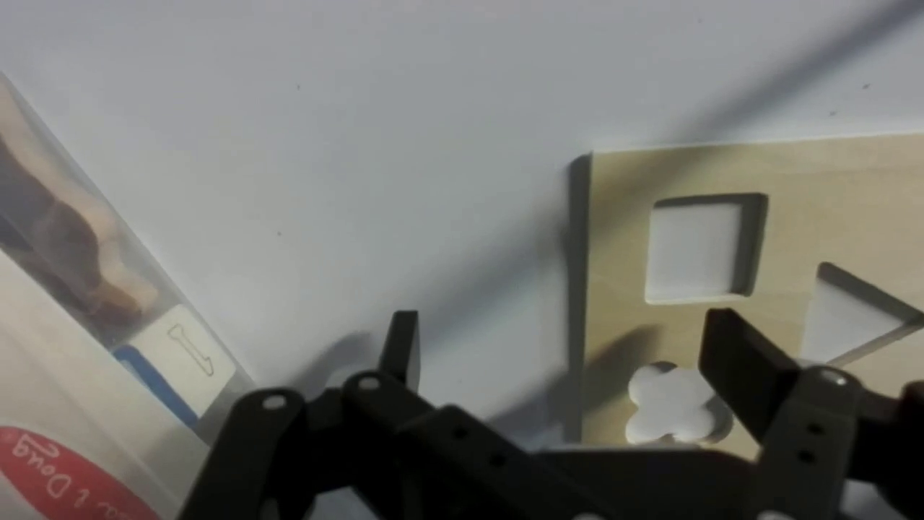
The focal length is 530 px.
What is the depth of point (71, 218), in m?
0.14
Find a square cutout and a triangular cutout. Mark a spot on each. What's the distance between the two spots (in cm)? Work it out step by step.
Square cutout: at (707, 226), depth ≈ 16.5 cm
Triangular cutout: at (857, 318), depth ≈ 17.7 cm
Offset across the image ≈ 6.3 cm
Depth offset = 17.7 - 16.5 = 1.2 cm
Distance = √(offset across the image² + depth offset²) = √(6.3² + 1.2²) = 6.4 cm
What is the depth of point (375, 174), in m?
0.16
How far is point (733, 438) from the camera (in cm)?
19.7
